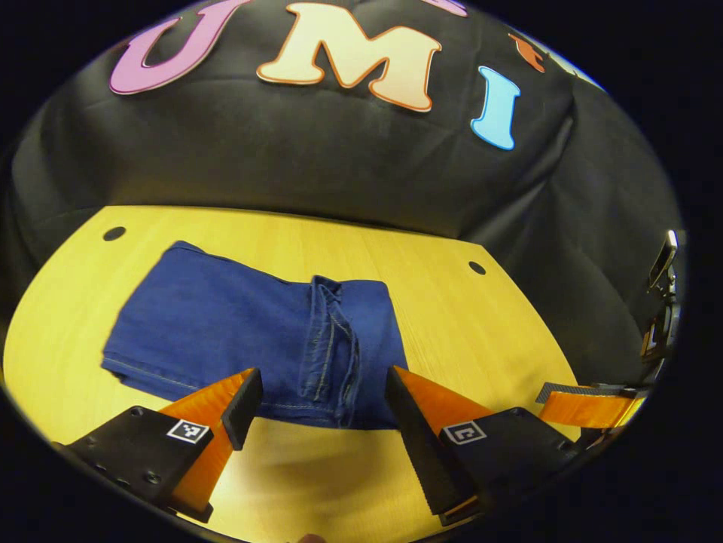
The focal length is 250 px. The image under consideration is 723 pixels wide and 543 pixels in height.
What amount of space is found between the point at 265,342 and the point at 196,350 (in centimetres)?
8.1

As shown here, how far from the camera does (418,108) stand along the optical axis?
35.4 cm

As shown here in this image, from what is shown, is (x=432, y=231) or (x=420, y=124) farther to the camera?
(x=432, y=231)

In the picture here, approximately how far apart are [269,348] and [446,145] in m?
0.518

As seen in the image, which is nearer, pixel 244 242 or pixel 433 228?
pixel 244 242

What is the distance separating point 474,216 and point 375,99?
404 mm

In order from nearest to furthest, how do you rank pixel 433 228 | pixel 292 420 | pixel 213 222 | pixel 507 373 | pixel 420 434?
pixel 420 434 → pixel 292 420 → pixel 507 373 → pixel 213 222 → pixel 433 228

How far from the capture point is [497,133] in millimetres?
412

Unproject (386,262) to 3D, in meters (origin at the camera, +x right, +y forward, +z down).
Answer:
(0.048, 0.452, -0.020)

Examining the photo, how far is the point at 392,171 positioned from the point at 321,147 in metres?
0.150

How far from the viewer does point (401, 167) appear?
0.439 metres

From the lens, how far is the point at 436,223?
568 mm

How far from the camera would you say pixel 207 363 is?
0.645ft

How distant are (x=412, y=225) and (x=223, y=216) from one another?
42.7cm

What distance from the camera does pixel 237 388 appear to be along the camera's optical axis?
0.332ft

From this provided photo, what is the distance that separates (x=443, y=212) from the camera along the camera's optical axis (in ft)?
1.784

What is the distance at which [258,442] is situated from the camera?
15.2cm

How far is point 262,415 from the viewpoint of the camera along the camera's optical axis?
0.574 ft

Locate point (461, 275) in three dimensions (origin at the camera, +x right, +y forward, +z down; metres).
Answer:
(0.221, 0.502, 0.010)

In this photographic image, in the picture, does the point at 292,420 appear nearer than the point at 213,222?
Yes

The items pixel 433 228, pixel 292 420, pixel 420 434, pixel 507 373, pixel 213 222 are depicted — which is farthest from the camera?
pixel 433 228

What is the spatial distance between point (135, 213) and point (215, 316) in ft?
1.326

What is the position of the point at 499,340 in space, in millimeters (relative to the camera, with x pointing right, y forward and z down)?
(256, 372, 138)
